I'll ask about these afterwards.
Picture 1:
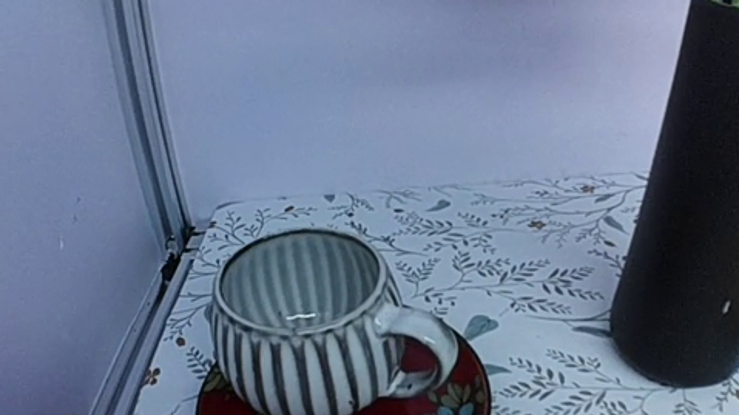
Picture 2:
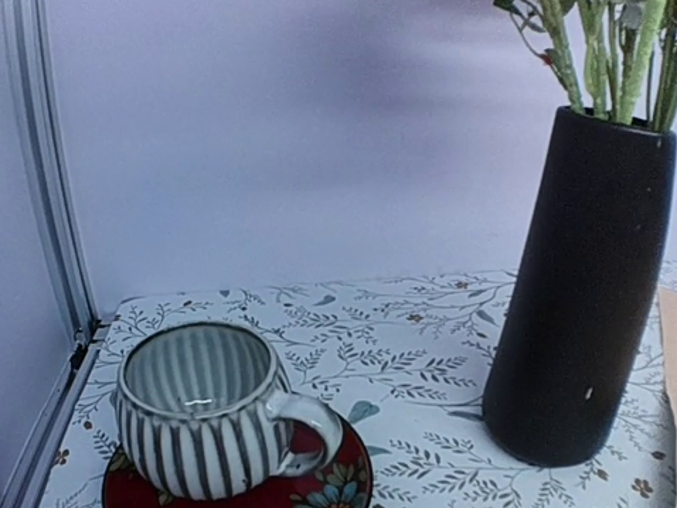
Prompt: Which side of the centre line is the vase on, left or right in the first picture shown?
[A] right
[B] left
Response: A

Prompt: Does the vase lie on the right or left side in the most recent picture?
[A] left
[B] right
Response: B

